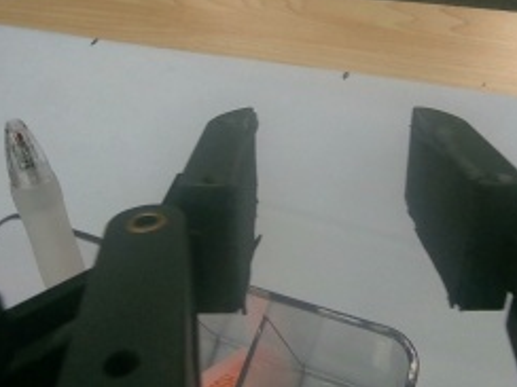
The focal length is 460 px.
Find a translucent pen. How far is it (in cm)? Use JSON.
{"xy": [37, 195], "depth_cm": 11.4}
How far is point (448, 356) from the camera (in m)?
0.192
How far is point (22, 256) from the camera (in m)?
0.143
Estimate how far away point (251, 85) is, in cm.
30.1
